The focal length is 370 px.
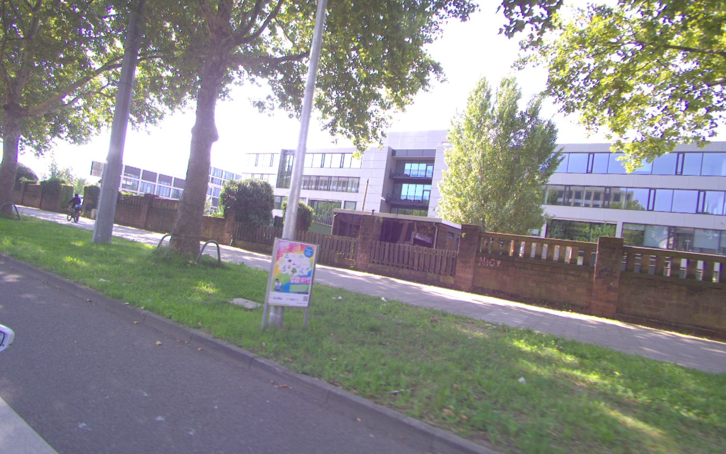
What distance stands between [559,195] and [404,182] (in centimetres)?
2173

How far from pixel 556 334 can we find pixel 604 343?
100cm

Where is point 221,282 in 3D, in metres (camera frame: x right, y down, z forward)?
(-3.16, 0.96, 8.22)

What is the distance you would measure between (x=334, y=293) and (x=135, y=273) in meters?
4.39

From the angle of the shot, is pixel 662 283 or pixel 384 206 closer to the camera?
pixel 662 283

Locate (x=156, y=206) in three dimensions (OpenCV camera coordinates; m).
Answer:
(-14.86, -2.12, 26.67)

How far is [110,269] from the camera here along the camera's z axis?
25.3 feet

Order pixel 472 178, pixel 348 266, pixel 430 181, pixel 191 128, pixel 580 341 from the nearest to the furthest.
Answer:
pixel 580 341, pixel 191 128, pixel 348 266, pixel 472 178, pixel 430 181

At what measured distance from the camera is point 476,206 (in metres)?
28.7

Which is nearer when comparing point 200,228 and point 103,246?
point 200,228

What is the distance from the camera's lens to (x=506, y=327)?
784 cm

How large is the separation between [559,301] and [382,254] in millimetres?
7162

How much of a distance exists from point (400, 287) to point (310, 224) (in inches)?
341

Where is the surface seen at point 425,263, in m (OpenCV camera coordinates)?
(2.56, 1.05, 15.65)

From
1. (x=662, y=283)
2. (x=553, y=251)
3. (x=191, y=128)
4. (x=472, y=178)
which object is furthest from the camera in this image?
(x=472, y=178)

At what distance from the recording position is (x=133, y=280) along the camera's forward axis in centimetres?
715

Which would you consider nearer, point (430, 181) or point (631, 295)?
point (631, 295)

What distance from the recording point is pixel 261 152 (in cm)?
7047

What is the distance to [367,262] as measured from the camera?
55.7ft

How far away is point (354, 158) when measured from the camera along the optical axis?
16.2 m

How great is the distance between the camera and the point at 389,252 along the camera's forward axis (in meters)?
16.6

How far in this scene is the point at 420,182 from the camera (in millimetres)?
56842

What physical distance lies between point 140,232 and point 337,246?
1313 cm
